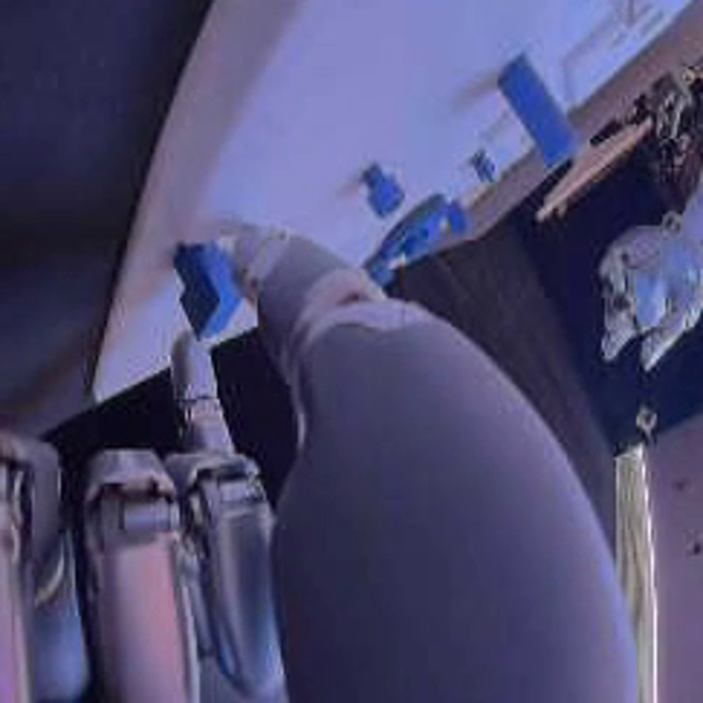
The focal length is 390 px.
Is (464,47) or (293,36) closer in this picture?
(293,36)

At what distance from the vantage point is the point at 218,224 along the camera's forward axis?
0.116m

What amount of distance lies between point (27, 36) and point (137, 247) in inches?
2.56

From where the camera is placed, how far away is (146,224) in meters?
0.104

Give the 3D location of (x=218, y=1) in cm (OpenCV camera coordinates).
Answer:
(-2.6, -6.1, 7.0)

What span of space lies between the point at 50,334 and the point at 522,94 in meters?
0.196

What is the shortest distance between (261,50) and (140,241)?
0.063m

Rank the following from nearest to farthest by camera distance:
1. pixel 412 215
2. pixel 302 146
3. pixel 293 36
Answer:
pixel 293 36
pixel 302 146
pixel 412 215

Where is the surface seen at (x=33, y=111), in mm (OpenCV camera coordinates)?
(-64, -43, 60)

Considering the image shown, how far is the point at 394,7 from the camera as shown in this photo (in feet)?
0.263

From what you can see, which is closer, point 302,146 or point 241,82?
point 241,82

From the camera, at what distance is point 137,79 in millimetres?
75

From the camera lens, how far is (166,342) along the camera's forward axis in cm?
18.0

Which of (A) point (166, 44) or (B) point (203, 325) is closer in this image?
(A) point (166, 44)

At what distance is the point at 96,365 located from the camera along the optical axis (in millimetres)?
153

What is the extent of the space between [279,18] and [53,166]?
0.193ft

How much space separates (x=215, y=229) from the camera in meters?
0.118

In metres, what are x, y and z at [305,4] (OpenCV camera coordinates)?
(-0.007, -0.054, 0.066)

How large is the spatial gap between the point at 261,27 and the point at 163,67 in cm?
2.7

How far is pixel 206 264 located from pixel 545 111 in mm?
138

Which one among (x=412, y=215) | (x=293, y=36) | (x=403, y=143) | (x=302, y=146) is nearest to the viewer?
(x=293, y=36)

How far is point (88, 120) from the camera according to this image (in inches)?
2.85

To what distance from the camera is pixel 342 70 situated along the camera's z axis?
0.292ft
